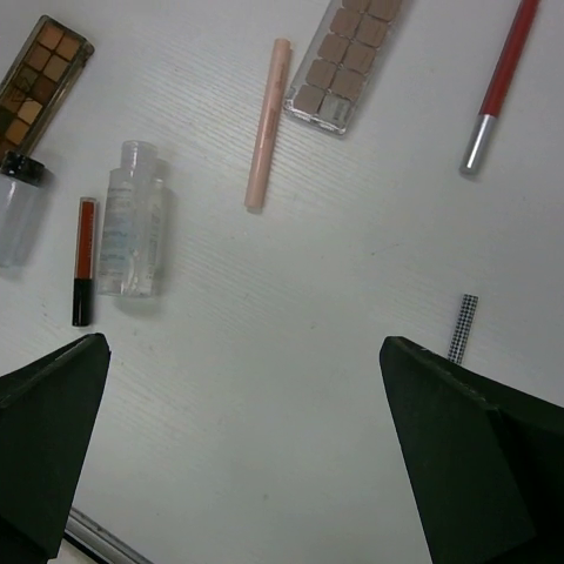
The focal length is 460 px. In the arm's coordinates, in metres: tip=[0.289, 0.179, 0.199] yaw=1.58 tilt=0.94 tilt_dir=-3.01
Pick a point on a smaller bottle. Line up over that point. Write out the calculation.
Smaller bottle: pixel (4, 220)
Where the gripper would land: (290, 326)
Error right in the image ≈ -0.221 m
Error up in the image ≈ 0.084 m
Image right, in the arm's axes = (cos(yaw), sin(yaw)) = (cos(1.58), sin(1.58)) = (-0.009, 1.000)
Image up, in the arm's axes = (-sin(yaw), cos(yaw)) = (-1.000, -0.009)
Move = error right * image right + error up * image up = -0.221 * (-0.009, 1.000) + 0.084 * (-1.000, -0.009) = (-0.082, -0.222) m
New position = tip + move = (0.289, 0.179) + (-0.082, -0.222) = (0.207, -0.043) m
Distance to move = sqrt((-0.082)^2 + (-0.222)^2) = 0.237 m
Lined up to begin with (within 0.02 m)? 0.237 >= 0.02, so no
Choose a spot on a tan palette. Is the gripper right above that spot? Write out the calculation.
Tan palette: pixel (51, 61)
Where the gripper would land: (290, 326)
Error right in the image ≈ -0.196 m
Error up in the image ≈ 0.222 m
Image right, in the arm's axes = (cos(yaw), sin(yaw)) = (cos(1.58), sin(1.58)) = (-0.009, 1.000)
Image up, in the arm's axes = (-sin(yaw), cos(yaw)) = (-1.000, -0.009)
Move = error right * image right + error up * image up = -0.196 * (-0.009, 1.000) + 0.222 * (-1.000, -0.009) = (-0.220, -0.198) m
New position = tip + move = (0.289, 0.179) + (-0.220, -0.198) = (0.069, -0.019) m
Distance to move = sqrt((-0.220)^2 + (-0.198)^2) = 0.296 m
Lined up (within 0.02 m)? 0.296 >= 0.02, so no
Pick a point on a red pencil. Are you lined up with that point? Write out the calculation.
Red pencil: pixel (489, 112)
Where the gripper would land: (290, 326)
Error right in the image ≈ 0.140 m
Error up in the image ≈ 0.147 m
Image right, in the arm's axes = (cos(yaw), sin(yaw)) = (cos(1.58), sin(1.58)) = (-0.009, 1.000)
Image up, in the arm's axes = (-sin(yaw), cos(yaw)) = (-1.000, -0.009)
Move = error right * image right + error up * image up = 0.140 * (-0.009, 1.000) + 0.147 * (-1.000, -0.009) = (-0.148, 0.139) m
New position = tip + move = (0.289, 0.179) + (-0.148, 0.139) = (0.141, 0.318) m
Distance to move = sqrt((-0.148)^2 + 0.139^2) = 0.203 m
Lined up (within 0.02 m)? 0.203 >= 0.02, so no
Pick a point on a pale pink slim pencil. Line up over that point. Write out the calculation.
Pale pink slim pencil: pixel (281, 55)
Where the gripper would land: (290, 326)
Error right in the image ≈ -0.002 m
Error up in the image ≈ 0.203 m
Image right, in the arm's axes = (cos(yaw), sin(yaw)) = (cos(1.58), sin(1.58)) = (-0.009, 1.000)
Image up, in the arm's axes = (-sin(yaw), cos(yaw)) = (-1.000, -0.009)
Move = error right * image right + error up * image up = -0.002 * (-0.009, 1.000) + 0.203 * (-1.000, -0.009) = (-0.203, -0.004) m
New position = tip + move = (0.289, 0.179) + (-0.203, -0.004) = (0.086, 0.175) m
Distance to move = sqrt((-0.203)^2 + (-0.004)^2) = 0.203 m
Lined up to begin with (within 0.02 m)? 0.203 >= 0.02, so no
